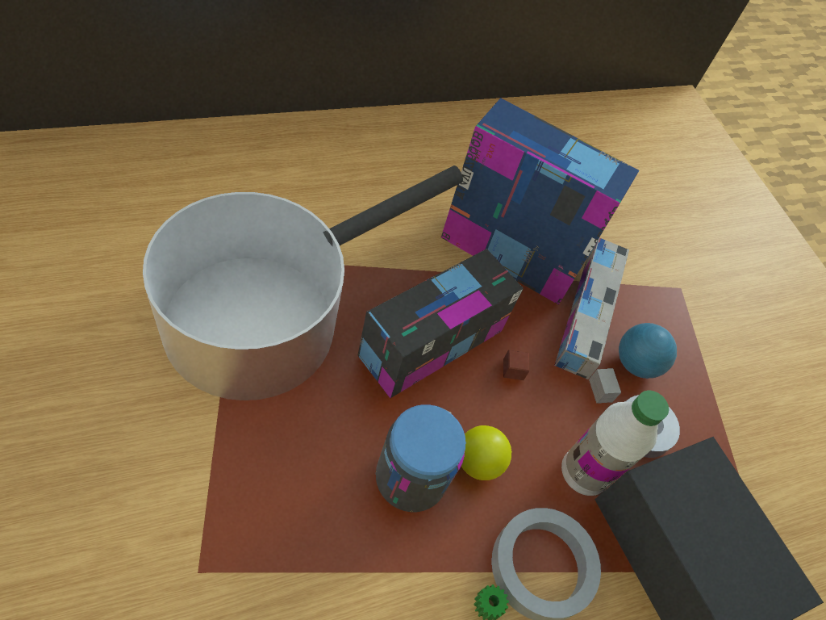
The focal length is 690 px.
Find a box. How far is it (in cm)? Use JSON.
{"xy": [534, 198], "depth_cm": 79.2}
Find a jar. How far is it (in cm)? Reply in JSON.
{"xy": [420, 458], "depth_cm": 63.4}
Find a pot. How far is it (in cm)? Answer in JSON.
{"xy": [256, 286], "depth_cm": 82.8}
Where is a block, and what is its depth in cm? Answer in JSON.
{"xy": [515, 365], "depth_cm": 80.3}
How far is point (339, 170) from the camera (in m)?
0.962
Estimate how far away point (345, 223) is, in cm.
75.7
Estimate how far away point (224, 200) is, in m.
0.760
